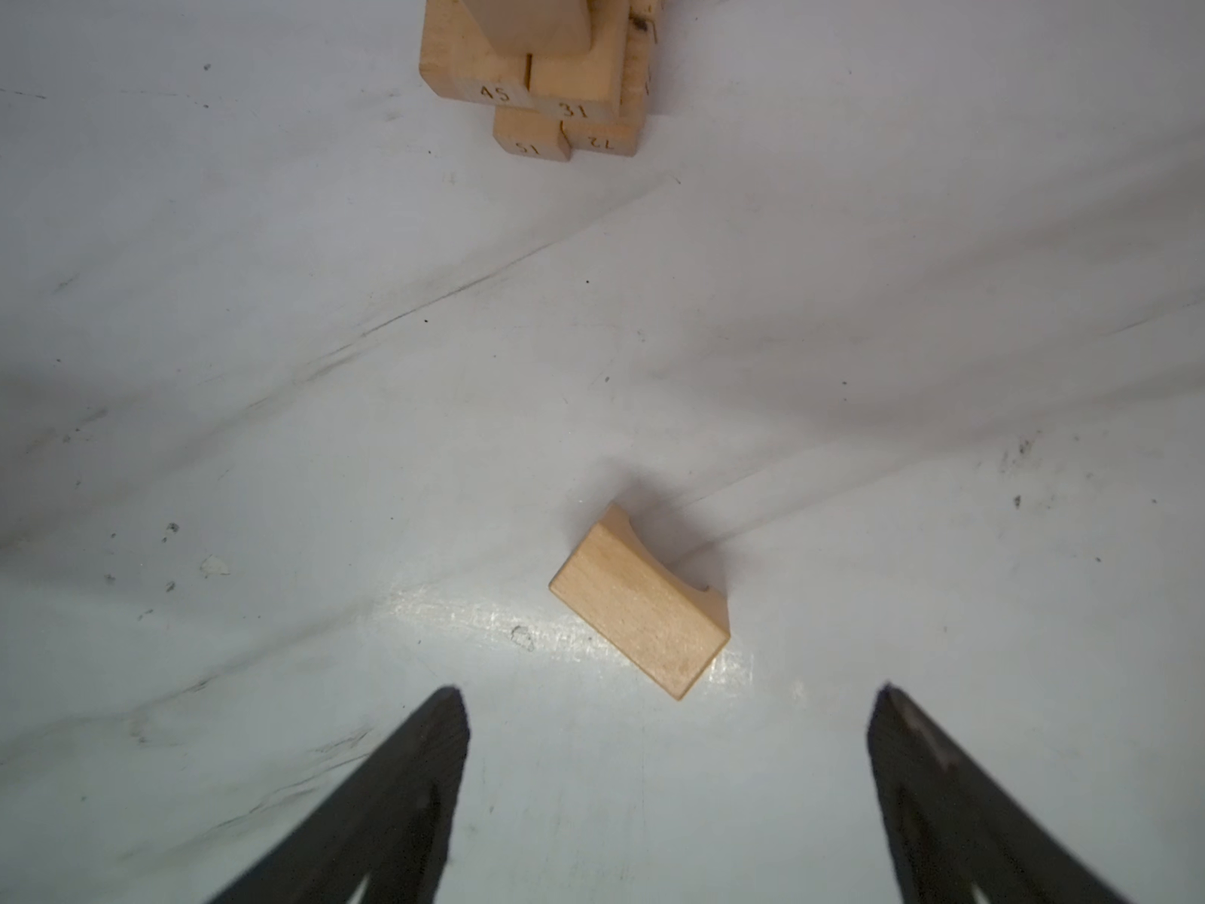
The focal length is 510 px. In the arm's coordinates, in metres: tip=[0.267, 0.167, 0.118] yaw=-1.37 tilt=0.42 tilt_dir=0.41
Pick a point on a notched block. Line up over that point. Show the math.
Notched block: pixel (639, 600)
Spot straight below the gripper: (685, 549)
Error right in the picture ≈ -0.015 m
Error up in the picture ≈ -0.009 m
Picture right, in the arm's axes = (cos(yaw), sin(yaw)) = (cos(-1.37), sin(-1.37)) = (0.199, -0.980)
Picture up, in the arm's axes = (-sin(yaw), cos(yaw)) = (0.980, 0.199)
Move = error right * picture right + error up * picture up = -0.015 * (0.199, -0.980) + (-0.009) * (0.980, 0.199) = (-0.012, 0.013) m
Target = tip + move = (0.267, 0.167) + (-0.012, 0.013) = (0.255, 0.180) m
Distance to move = sqrt((-0.012)^2 + 0.013^2) = 0.018 m
Lined up already (within 0.02 m)? 0.018 < 0.02, so yes
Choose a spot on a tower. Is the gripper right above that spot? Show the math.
Tower: pixel (533, 77)
Spot straight below the gripper: (685, 549)
Error right in the picture ≈ -0.042 m
Error up in the picture ≈ 0.144 m
Picture right, in the arm's axes = (cos(yaw), sin(yaw)) = (cos(-1.37), sin(-1.37)) = (0.199, -0.980)
Picture up, in the arm's axes = (-sin(yaw), cos(yaw)) = (0.980, 0.199)
Move = error right * picture right + error up * picture up = -0.042 * (0.199, -0.980) + 0.144 * (0.980, 0.199) = (0.133, 0.070) m
Target = tip + move = (0.267, 0.167) + (0.133, 0.070) = (0.400, 0.237) m
Distance to move = sqrt(0.133^2 + 0.070^2) = 0.150 m
Lined up (within 0.02 m)? 0.150 >= 0.02, so no
